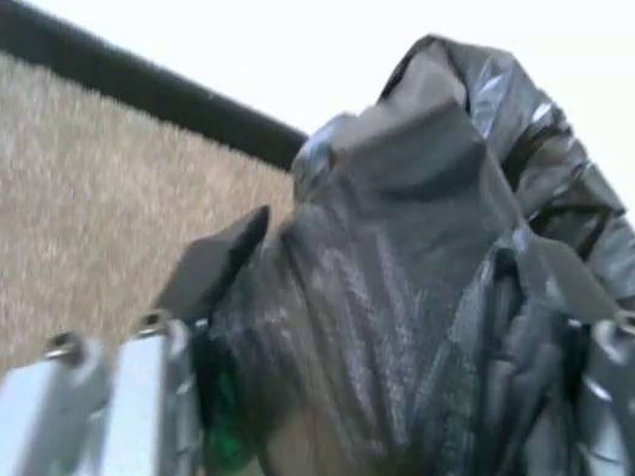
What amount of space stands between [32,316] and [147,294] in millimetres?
87

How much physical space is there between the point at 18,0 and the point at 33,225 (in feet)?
0.549

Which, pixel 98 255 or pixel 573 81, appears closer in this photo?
pixel 98 255

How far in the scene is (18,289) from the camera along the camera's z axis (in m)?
0.332

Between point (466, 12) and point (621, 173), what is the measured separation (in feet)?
1.197

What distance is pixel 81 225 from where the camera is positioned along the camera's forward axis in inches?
14.88

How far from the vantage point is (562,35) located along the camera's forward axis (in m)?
0.415

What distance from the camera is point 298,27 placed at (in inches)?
15.84

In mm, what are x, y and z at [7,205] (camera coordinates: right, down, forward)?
(-268, -21, 355)

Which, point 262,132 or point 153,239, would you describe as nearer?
point 153,239

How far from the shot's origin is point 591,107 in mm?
483

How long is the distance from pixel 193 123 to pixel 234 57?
0.305ft

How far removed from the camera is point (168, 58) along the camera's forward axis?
429 millimetres

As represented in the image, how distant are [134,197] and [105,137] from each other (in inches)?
2.50

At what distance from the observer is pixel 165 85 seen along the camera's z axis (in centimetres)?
45.3

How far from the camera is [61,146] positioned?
0.403 meters

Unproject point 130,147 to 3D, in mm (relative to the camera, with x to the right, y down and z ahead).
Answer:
(-203, -74, 439)

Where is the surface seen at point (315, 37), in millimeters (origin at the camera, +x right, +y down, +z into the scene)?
(-2, -158, 410)

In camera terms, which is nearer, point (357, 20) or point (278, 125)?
point (357, 20)

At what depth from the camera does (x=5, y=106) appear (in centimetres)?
39.5
